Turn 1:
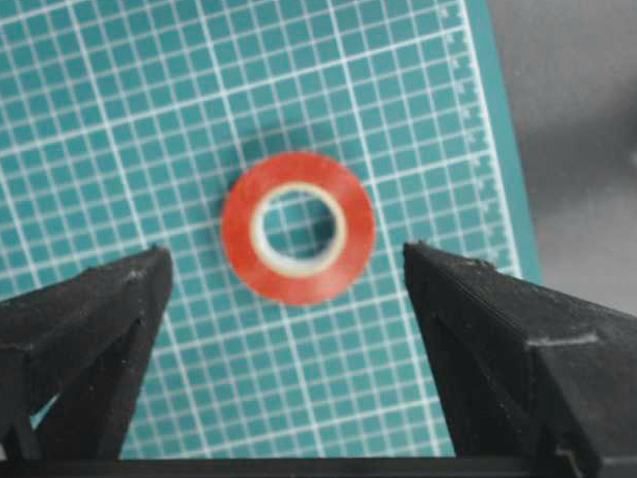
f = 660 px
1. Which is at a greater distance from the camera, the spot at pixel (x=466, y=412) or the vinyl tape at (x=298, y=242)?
the vinyl tape at (x=298, y=242)
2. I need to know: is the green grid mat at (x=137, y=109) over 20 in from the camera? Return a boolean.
false
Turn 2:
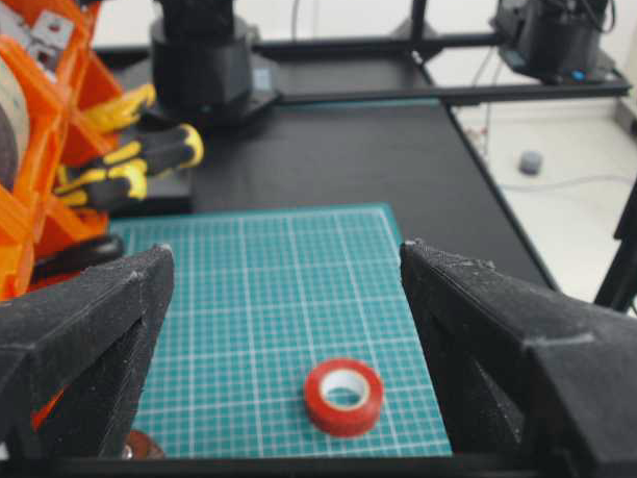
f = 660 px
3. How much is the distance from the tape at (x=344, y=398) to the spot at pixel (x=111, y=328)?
about 16.7 in
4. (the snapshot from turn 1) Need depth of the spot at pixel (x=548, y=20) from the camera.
about 10.6 in
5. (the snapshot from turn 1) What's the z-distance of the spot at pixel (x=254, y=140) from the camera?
about 11.1 in
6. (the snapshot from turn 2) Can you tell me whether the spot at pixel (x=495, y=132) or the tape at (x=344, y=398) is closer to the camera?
the tape at (x=344, y=398)
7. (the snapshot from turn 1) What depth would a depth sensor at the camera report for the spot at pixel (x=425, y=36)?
about 10.7 in
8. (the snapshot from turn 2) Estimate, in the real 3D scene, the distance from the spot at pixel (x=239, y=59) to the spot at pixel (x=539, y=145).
about 61.4 in
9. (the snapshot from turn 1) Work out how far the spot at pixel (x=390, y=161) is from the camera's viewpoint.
about 11.1 in
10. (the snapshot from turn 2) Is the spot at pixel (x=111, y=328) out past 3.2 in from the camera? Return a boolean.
true
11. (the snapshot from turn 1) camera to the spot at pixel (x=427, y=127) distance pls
about 11.0 in
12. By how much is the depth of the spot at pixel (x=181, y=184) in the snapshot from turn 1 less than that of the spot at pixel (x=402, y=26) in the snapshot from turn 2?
29.1 in
